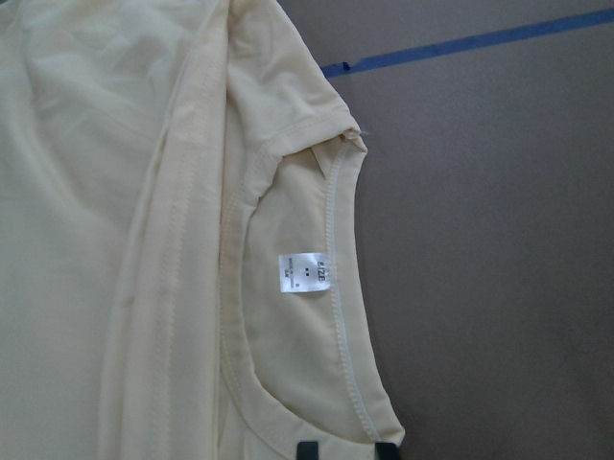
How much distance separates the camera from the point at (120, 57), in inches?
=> Around 12.0 inches.
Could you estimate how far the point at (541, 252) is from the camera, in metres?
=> Around 0.220 metres.
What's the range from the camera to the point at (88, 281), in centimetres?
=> Around 25.0 centimetres.
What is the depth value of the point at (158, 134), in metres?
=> Around 0.278 metres.
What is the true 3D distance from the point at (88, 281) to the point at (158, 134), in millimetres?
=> Around 98 millimetres.
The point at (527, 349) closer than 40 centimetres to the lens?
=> Yes.
